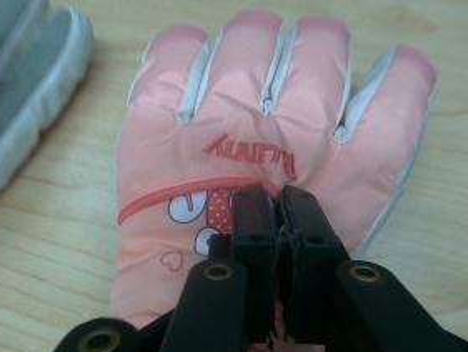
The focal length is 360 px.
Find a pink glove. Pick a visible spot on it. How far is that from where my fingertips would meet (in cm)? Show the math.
Where the fingertips would meet: at (262, 227), depth ≈ 11.2 cm
Pink glove: at (245, 115), depth ≈ 13.5 cm
Forward = object depth - fingertip depth = 13.5 - 11.2 = 2.3 cm
Right of the fingertips ≈ -0.4 cm
Down from the fingertips ≈ -4.0 cm
Total distance = √(forward² + right² + down²) = √(2.3² + (-0.4)² + (-4.0)²) = 4.6 cm
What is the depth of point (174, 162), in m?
0.131
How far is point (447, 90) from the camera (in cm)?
20.1
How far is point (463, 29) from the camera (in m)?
0.224
